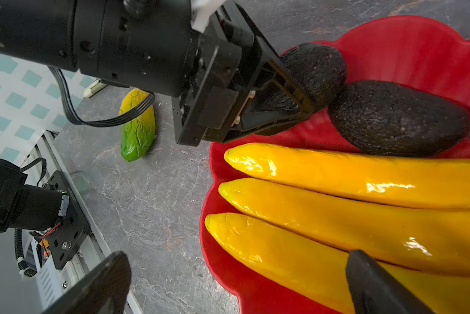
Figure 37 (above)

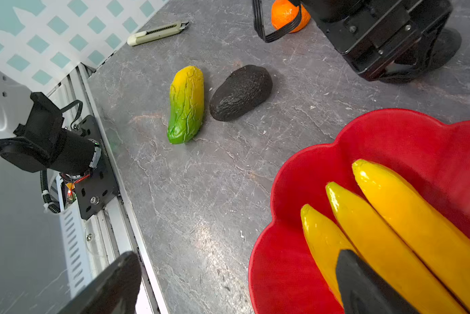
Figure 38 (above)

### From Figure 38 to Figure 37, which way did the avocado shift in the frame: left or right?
Right.

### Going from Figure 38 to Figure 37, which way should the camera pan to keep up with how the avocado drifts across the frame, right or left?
Right.

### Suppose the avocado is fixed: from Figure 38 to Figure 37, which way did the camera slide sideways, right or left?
Left.

